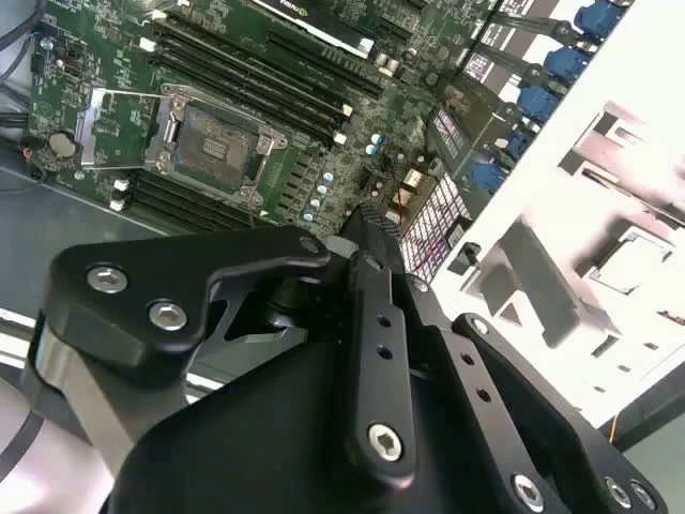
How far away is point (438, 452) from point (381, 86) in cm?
28.6

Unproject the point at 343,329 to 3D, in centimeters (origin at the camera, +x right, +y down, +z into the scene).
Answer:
(0.0, 1.7, 9.7)

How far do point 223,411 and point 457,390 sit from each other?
46 millimetres

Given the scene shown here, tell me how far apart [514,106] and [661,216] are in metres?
0.253

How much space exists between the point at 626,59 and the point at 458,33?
157mm

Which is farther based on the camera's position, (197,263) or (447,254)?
(447,254)

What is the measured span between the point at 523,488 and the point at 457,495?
1.0cm

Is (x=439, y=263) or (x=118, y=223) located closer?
(x=439, y=263)

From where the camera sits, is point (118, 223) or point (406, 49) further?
point (118, 223)

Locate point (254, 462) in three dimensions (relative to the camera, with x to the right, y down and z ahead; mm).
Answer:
(-12, 30, 61)

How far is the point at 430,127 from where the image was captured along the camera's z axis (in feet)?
1.032

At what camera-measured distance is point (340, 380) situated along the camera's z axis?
0.078 metres

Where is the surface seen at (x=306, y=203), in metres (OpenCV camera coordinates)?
(-0.030, -0.043, 0.366)

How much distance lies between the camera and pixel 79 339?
0.069 m

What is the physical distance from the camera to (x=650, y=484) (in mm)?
85

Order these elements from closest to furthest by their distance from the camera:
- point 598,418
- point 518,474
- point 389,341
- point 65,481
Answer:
1. point 518,474
2. point 389,341
3. point 65,481
4. point 598,418

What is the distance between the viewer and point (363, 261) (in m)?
0.122

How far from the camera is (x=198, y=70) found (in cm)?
31.0

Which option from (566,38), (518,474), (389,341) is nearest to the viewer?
(518,474)

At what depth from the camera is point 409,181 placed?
0.338 meters

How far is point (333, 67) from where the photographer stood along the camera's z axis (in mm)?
307

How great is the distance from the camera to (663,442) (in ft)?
5.619

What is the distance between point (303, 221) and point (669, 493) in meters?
2.078
